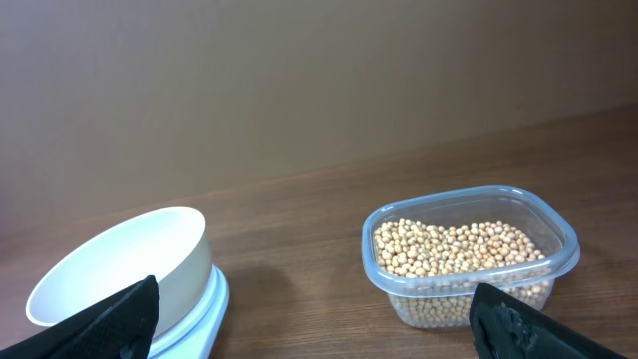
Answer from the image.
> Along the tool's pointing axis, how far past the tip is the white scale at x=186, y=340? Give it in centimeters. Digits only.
13.9
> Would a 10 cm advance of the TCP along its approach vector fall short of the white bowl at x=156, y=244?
yes
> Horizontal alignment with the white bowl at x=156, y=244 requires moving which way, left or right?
left
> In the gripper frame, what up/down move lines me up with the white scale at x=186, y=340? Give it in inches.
down 7.6
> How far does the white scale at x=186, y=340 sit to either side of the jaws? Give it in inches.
left 4.8
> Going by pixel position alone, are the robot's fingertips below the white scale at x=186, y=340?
no
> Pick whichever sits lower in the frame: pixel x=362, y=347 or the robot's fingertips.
pixel x=362, y=347
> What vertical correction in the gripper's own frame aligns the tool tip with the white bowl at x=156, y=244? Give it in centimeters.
down 16.5
